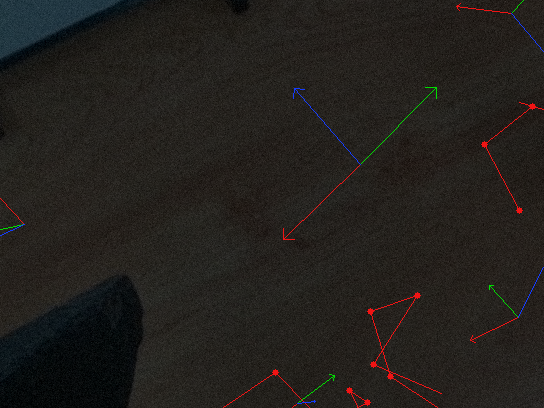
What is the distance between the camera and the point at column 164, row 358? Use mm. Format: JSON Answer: {"answer_mm": 452}
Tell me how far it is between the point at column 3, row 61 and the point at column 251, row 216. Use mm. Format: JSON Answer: {"answer_mm": 143}
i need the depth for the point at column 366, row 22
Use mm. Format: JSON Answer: {"answer_mm": 504}
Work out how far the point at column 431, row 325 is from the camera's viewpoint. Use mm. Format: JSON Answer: {"answer_mm": 451}
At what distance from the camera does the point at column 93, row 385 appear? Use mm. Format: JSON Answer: {"answer_mm": 133}
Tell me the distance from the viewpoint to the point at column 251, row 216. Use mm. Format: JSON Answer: {"answer_mm": 472}
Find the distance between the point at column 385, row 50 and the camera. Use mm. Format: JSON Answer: {"answer_mm": 498}
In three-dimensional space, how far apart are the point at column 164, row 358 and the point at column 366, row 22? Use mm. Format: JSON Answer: {"answer_mm": 213}
